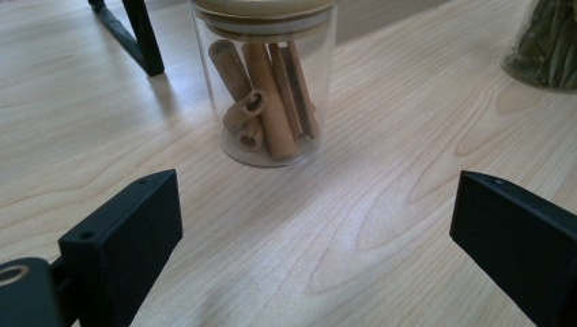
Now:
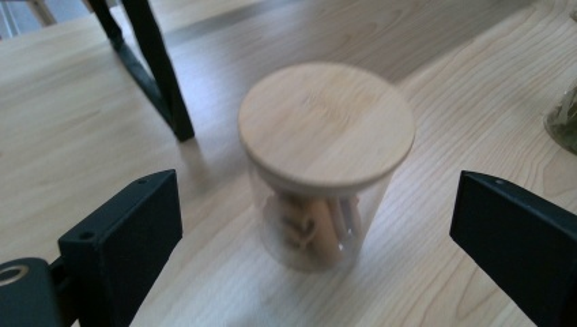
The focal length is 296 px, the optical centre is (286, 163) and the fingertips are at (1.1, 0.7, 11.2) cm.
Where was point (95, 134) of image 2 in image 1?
[67, 71]
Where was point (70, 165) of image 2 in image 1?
[37, 94]
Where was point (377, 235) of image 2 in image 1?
[333, 142]
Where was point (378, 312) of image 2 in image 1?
[331, 199]
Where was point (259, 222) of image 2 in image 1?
[218, 132]
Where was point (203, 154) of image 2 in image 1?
[171, 85]
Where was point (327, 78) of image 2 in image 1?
out of view
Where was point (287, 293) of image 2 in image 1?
[239, 186]
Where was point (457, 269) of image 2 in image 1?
[412, 165]
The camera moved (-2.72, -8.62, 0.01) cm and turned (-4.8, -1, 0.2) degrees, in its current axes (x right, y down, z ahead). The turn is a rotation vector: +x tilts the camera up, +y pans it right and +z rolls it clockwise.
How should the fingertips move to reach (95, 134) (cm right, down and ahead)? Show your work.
Match in image 1: (67, 71)
Lens distortion: small
Corrected for the turn = (67, 71) rotated by (4.8, 1, -0.2) degrees = (68, 45)
Disparity in y = 45 - 134 = -89 px
Pixels from centre = 45 - 163 = -118 px
Depth = (focal length * move down - pixels from centre * move ahead) / disparity = (296 * (-8.62) - (-118) * 0.01) / (-89) = (-2551.52 - (-1.18)) / (-89) = -2550.34 / (-89) = 28.7 cm
Right of the camera ≈ -18.7 cm
Down from the camera ≈ -2.8 cm
Offset = (right, down, depth) - fingertips = (-18.7, -2.8, 28.7) - (1.1, 0.7, 11.2) = (-19.8, -3.5, 17.5) cm
Is that point where the fingertips would close? no
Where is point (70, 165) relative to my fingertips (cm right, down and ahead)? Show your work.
Match in image 1: (37, 94)
Lens distortion: small
Corrected for the turn = (37, 94) rotated by (4.8, 1, -0.2) degrees = (40, 69)
Disparity in y = 69 - 165 = -96 px
Pixels from centre = 69 - 163 = -94 px
Depth = (focal length * move down - pixels from centre * move ahead) / disparity = (296 * (-8.62) - (-94) * 0.01) / (-96) = (-2551.52 - (-0.94)) / (-96) = -2550.58 / (-96) = 26.6 cm
Right of the camera ≈ -19.7 cm
Down from the camera ≈ 0.2 cm
Offset = (right, down, depth) - fingertips = (-19.7, 0.2, 26.6) - (1.1, 0.7, 11.2) = (-20.8, -0.5, 15.4) cm
Is that point where the fingertips would close? no
